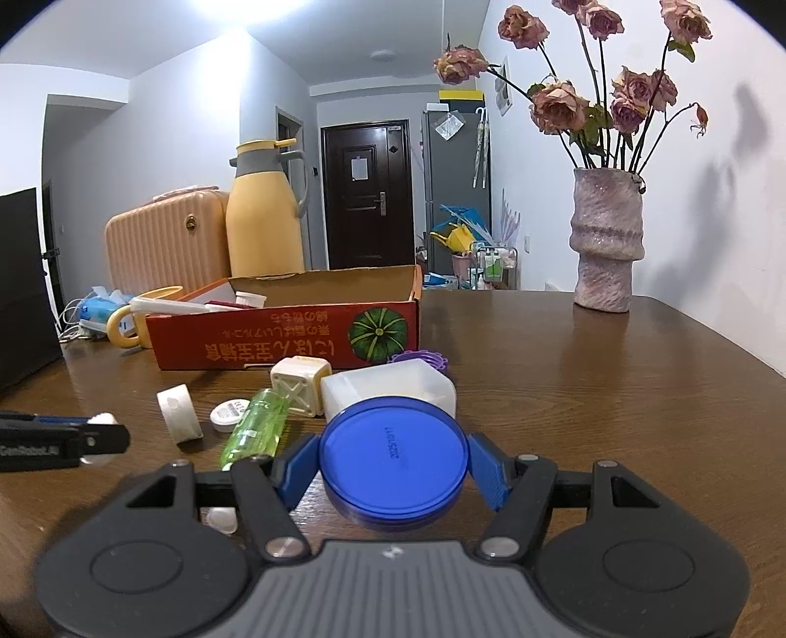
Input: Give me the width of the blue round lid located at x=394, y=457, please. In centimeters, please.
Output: My estimate is 5.8 centimetres.
